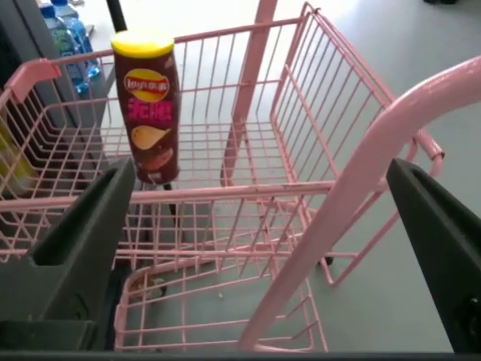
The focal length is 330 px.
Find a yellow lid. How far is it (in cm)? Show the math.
Pixel: (136, 43)
Edge pixels: (111, 43), (173, 43)
Size in pixels = 173 - 111 = 62 px
Real size ~ 6.5 cm
Depth = focal length * real size / size in pixels = 330 * 6.5 / 62 = 34.6 cm
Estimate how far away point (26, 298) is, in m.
0.068
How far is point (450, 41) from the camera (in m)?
2.076
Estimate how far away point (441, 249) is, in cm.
9.1
